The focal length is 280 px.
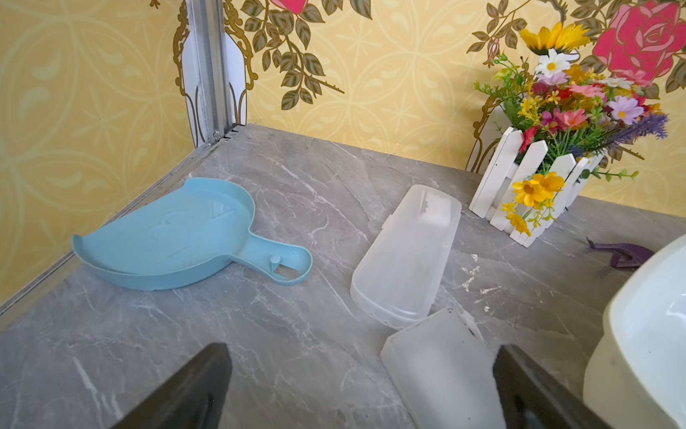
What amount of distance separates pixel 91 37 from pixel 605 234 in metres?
0.683

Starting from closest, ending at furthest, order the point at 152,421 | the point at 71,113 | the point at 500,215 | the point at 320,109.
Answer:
1. the point at 152,421
2. the point at 71,113
3. the point at 500,215
4. the point at 320,109

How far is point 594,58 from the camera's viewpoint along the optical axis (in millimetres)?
405

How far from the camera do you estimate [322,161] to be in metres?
0.447

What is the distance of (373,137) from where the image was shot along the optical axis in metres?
0.519

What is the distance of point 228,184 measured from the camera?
335 mm

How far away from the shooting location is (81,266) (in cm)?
25.0

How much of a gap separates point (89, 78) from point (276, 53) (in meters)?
0.257

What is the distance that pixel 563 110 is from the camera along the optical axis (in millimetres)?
294

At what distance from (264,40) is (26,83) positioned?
30.1cm

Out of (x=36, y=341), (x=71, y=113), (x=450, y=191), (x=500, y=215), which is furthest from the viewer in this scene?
(x=450, y=191)

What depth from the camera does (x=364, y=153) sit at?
490mm

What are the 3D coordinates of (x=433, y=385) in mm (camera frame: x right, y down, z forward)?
(60, 106, 189)

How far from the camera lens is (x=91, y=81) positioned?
29.4 centimetres

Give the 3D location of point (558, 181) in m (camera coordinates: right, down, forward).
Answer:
(0.220, -0.032, 0.274)

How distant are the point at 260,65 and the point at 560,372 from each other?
0.543m

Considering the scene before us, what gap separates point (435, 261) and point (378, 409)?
141 millimetres

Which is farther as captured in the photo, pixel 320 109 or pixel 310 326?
pixel 320 109

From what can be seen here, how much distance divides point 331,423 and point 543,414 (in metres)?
0.155

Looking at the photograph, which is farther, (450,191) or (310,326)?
(450,191)

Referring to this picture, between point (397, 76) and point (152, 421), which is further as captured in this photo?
point (397, 76)

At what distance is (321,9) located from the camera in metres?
0.421

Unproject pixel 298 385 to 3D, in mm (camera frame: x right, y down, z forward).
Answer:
(-30, 110, 202)
